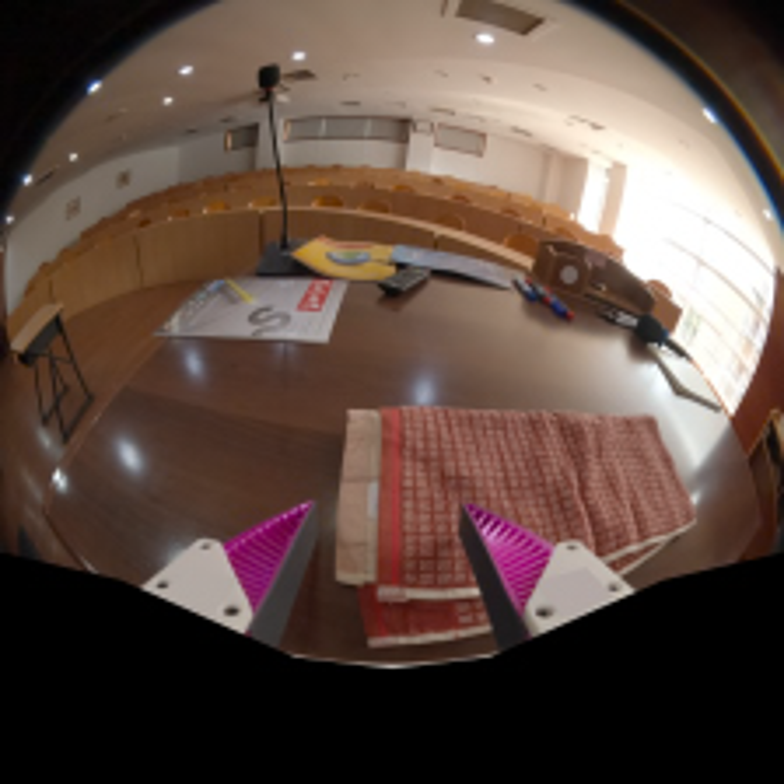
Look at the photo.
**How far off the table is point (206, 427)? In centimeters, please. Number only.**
0.0

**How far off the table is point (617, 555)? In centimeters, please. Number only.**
2.1

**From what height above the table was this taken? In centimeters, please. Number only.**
21.1

